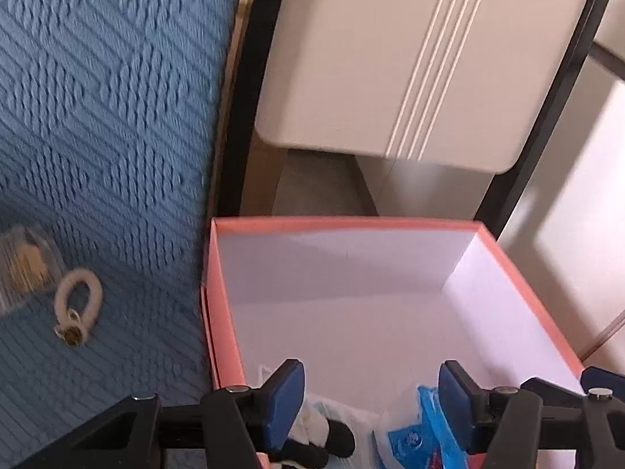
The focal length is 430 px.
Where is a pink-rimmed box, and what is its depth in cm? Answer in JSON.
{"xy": [371, 301], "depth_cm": 50.0}
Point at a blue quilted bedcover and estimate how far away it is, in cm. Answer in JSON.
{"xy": [72, 38], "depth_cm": 22.2}
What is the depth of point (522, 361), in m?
0.43
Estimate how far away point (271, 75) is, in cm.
30.5
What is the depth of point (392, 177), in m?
1.11
